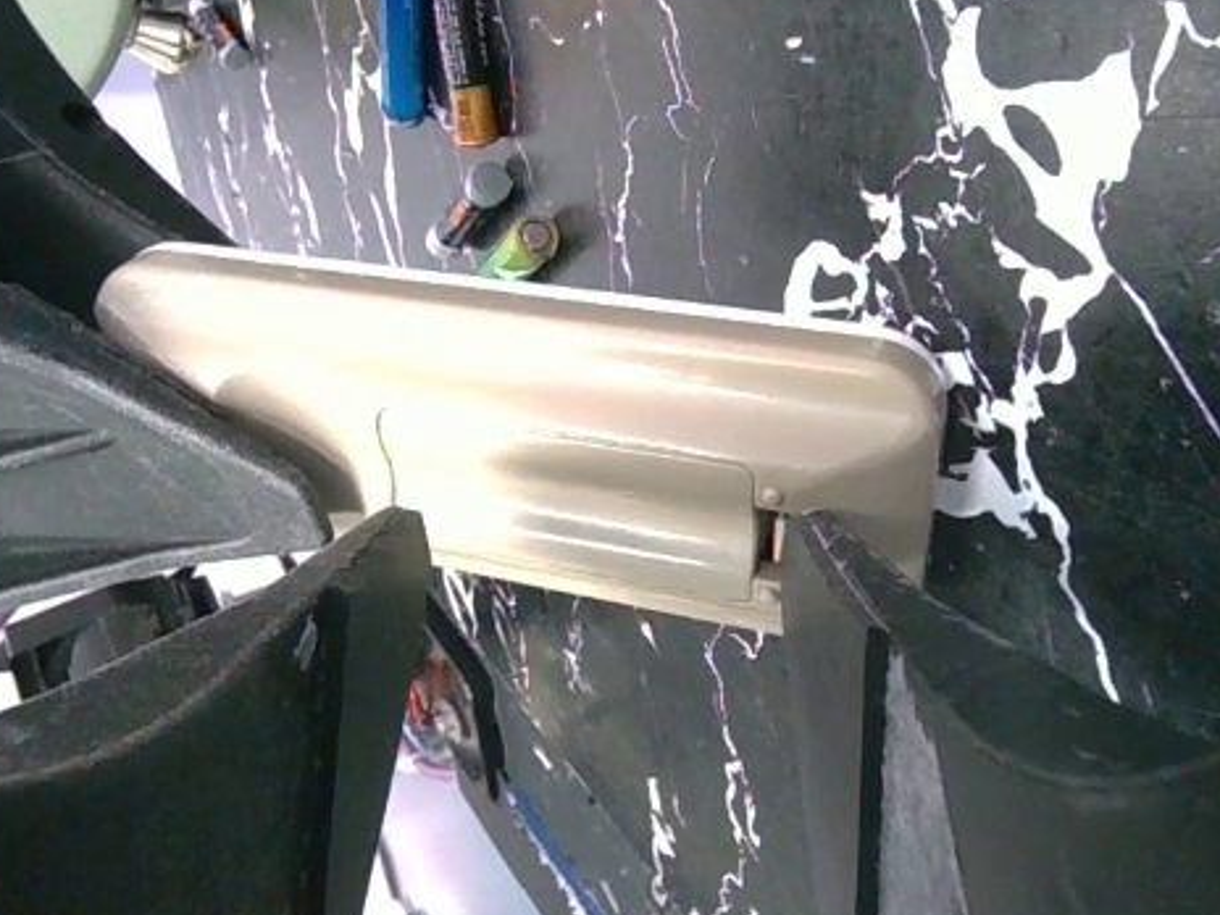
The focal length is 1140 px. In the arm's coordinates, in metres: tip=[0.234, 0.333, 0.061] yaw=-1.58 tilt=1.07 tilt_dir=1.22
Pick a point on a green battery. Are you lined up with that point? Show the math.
Green battery: pixel (527, 248)
Where the gripper would land, going straight down: (661, 508)
Gap right in the picture ≈ -0.099 m
Gap up in the picture ≈ -0.009 m (as if seen from straight overhead; perspective puts the point's pixel above the landing spot)
Picture right, in the arm's axes = (cos(yaw), sin(yaw)) = (cos(-1.58), sin(-1.58)) = (-0.009, -1.000)
Picture up, in the arm's axes = (-sin(yaw), cos(yaw)) = (1.000, -0.009)
Move = gap right × picture right + gap up × picture up = -0.099 × (-0.009, -1.000) + (-0.009) × (1.000, -0.009) = (-0.008, 0.099) m
Goal = tip + move = (0.234, 0.333) + (-0.008, 0.099) = (0.226, 0.432) m
Length of the move = √((-0.008)² + 0.099²) = 0.099 m
Lined up (within 0.02 m)? 0.099 ≥ 0.02, so no
